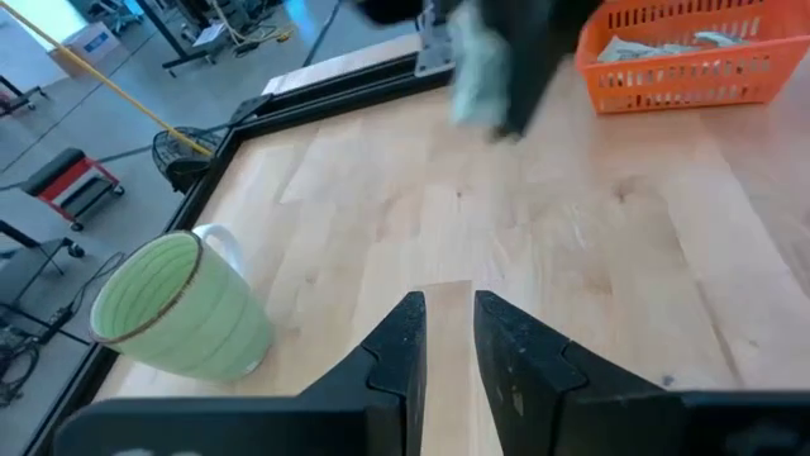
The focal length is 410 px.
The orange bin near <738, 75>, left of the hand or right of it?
right
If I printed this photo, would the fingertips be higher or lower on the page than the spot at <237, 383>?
higher
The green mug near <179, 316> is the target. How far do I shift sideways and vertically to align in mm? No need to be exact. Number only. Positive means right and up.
[-152, -79]
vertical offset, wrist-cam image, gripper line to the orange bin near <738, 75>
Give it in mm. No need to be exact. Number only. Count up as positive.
+62
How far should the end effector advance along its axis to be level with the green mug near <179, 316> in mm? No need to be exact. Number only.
121
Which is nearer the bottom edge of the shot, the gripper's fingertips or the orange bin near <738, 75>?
the gripper's fingertips
